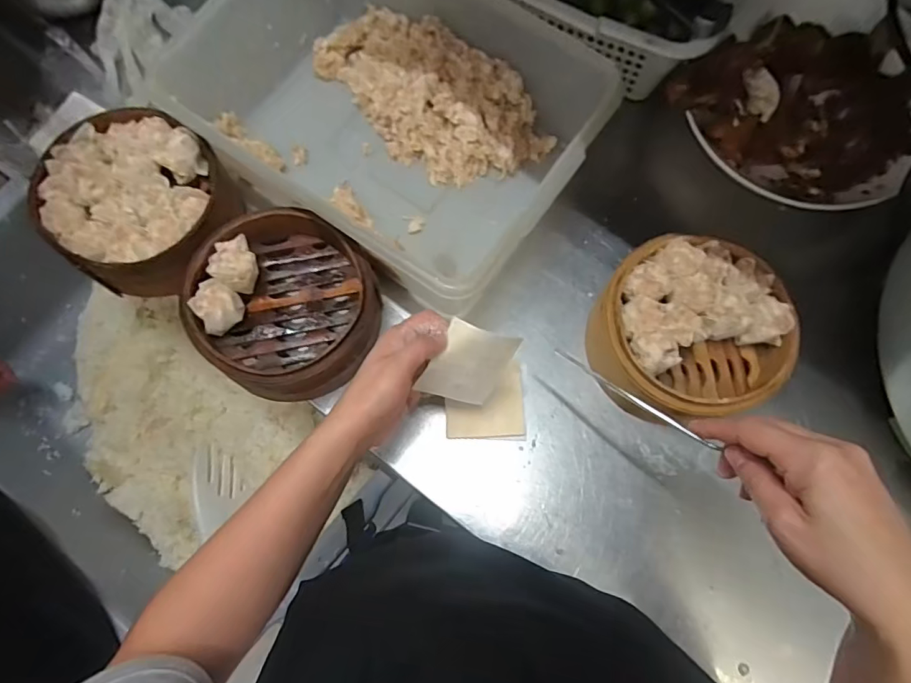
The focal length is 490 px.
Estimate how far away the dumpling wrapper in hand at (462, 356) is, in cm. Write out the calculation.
Edge pixels: (415, 390), (520, 339)
True size ≈ 9.5 cm
Size in the image = √((520 - 415)² + (390 - 339)²) = 117 px
Depth = focal length · true size / size in the image = 490 · 9.5 / 117 = 39.8 cm
